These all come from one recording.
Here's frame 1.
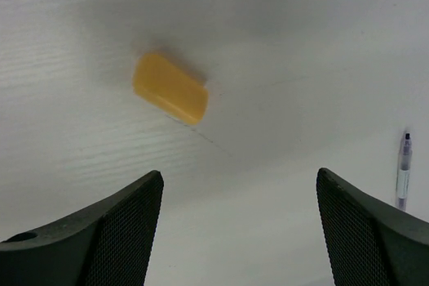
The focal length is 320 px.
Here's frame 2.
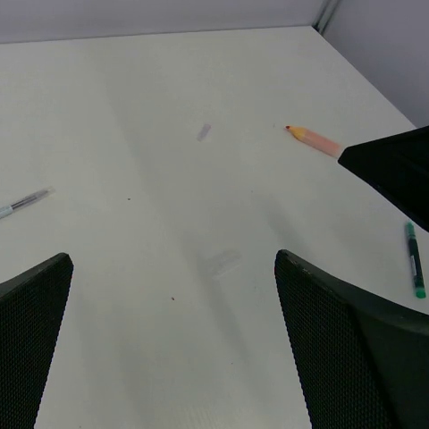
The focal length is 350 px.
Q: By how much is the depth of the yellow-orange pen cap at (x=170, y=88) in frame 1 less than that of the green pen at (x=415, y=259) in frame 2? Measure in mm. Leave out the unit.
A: 297
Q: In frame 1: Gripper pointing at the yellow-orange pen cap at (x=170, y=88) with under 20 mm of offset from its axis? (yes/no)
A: no
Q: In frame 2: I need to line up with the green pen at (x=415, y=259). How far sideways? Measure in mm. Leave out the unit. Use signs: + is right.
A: 318
